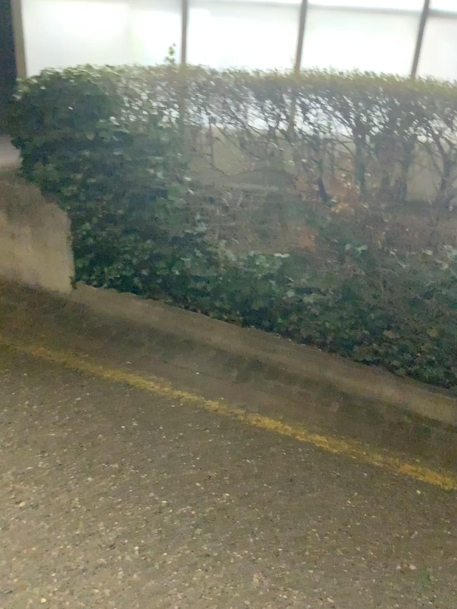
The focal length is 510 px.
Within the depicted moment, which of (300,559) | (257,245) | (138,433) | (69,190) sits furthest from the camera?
(69,190)

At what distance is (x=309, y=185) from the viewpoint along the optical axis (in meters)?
2.62

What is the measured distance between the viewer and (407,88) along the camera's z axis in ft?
7.40

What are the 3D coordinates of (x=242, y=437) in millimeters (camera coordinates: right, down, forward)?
(68, 627, 2266)

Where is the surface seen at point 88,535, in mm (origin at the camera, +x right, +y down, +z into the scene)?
(-469, 798, 1700)

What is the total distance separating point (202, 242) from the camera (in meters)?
3.04

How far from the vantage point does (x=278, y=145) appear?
2.46m

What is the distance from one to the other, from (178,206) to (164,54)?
1129mm

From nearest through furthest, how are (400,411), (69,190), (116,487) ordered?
1. (116,487)
2. (400,411)
3. (69,190)

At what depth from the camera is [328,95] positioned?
231cm

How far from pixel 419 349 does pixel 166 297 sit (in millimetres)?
1530

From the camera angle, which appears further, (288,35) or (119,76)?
(288,35)

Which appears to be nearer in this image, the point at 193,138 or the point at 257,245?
the point at 193,138

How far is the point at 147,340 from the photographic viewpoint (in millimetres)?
2971

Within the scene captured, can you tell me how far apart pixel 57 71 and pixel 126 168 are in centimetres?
72

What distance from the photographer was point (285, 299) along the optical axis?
2.88 m

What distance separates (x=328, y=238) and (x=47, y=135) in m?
1.83

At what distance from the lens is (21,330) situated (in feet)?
9.55

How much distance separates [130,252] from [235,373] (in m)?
1.01

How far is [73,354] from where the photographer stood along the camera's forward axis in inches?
108

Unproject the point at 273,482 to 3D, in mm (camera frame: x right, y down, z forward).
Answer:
(185, 742, 2027)

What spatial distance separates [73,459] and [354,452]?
1204 millimetres

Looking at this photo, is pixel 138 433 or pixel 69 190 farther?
pixel 69 190
